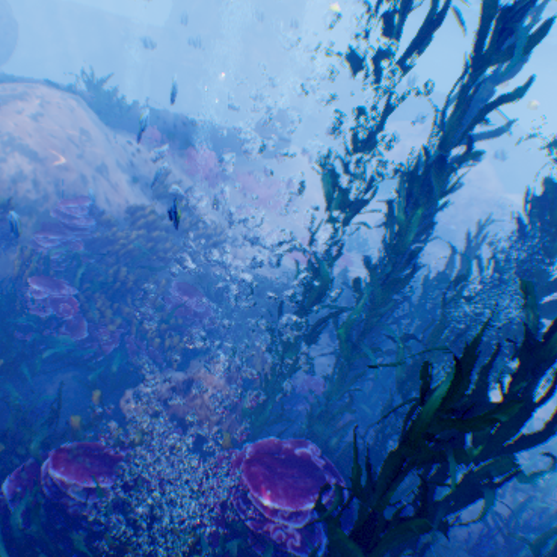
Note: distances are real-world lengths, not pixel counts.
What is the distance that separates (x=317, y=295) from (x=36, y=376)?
17.4ft

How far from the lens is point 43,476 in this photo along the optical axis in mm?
5346

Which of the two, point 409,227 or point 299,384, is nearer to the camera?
point 409,227

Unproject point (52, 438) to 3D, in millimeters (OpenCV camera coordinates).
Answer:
(-3335, 2351, 6602)

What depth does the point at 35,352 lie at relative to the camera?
28.1 ft

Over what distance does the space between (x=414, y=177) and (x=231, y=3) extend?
114 feet

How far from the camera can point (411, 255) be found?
5798mm

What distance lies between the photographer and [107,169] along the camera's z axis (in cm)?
1206

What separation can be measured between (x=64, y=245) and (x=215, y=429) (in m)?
5.44

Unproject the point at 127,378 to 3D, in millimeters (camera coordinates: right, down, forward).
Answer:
(-2826, 1850, 8572)

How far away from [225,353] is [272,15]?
1237 inches

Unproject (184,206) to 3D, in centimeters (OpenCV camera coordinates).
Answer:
(-276, -207, 1369)

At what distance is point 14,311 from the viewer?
28.1 ft

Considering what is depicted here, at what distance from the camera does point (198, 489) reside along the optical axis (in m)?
5.55

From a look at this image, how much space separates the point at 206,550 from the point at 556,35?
45.6 m

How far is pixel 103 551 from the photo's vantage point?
4.84 m

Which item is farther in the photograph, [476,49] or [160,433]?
[160,433]

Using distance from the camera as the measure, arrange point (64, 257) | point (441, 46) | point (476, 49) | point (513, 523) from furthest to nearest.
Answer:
point (441, 46), point (64, 257), point (513, 523), point (476, 49)

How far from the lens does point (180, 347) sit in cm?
949

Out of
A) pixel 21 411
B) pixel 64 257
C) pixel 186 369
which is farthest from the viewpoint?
pixel 64 257

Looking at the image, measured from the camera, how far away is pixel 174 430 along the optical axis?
716 cm

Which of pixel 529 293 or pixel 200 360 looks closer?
pixel 529 293

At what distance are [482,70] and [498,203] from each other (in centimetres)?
1979
